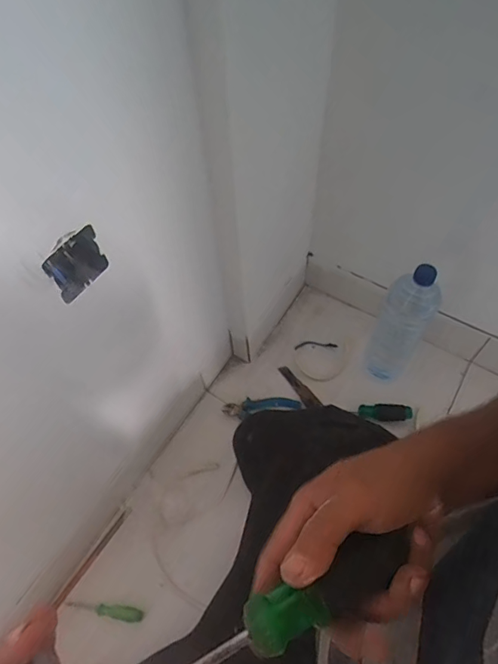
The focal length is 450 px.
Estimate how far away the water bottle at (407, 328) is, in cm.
81.4
